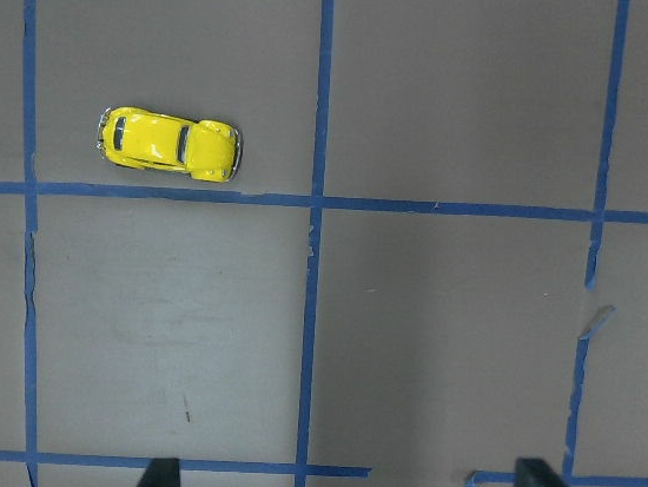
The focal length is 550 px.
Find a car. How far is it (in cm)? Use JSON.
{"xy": [138, 138], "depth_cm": 41.8}
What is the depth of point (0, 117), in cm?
45.0
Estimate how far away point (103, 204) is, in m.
0.461
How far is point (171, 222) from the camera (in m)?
0.464
